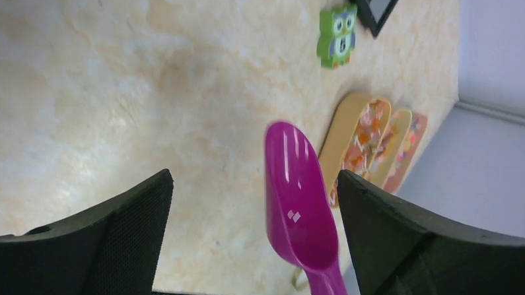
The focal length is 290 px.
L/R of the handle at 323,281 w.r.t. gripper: Right.
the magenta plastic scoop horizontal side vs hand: Right.
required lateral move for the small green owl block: Right.
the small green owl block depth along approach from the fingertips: 0.24 m.
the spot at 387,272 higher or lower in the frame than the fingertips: Lower.
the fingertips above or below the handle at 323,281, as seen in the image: Above.
